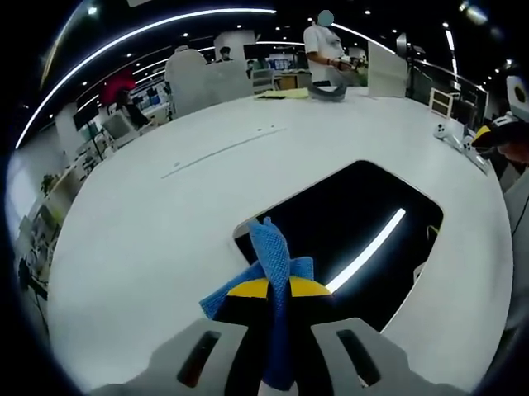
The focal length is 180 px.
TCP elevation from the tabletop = 19 millimeters.
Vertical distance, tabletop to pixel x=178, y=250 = 0 millimeters.
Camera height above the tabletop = 141 millimeters.
